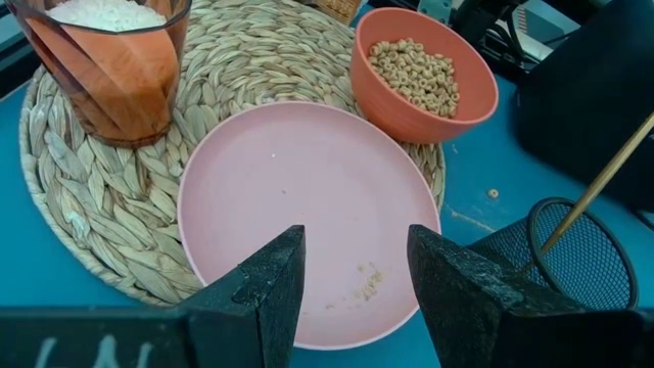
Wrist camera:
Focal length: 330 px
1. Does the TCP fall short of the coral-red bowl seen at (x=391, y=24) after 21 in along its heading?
No
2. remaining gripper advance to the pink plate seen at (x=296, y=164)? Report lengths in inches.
7.0 in
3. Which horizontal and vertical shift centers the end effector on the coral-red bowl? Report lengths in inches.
Right 2.1 in / up 3.8 in
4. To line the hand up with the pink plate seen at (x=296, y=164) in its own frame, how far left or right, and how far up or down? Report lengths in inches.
Left 1.5 in / down 0.9 in
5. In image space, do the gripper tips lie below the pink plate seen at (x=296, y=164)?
Yes
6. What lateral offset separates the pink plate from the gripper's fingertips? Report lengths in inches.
Left 1.5 in
